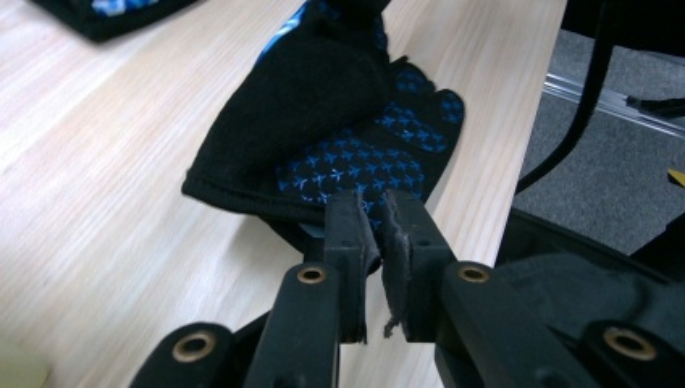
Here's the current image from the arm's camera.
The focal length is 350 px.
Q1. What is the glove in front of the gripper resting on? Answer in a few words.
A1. On a light wood-grain tabletop

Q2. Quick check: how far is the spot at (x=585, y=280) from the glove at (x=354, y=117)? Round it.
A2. 0.20 metres

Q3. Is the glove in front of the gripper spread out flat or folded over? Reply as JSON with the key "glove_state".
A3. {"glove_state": "folded over"}

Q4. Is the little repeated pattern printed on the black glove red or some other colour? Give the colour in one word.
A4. Blue

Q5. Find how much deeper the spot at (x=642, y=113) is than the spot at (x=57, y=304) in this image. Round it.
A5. 0.84 metres

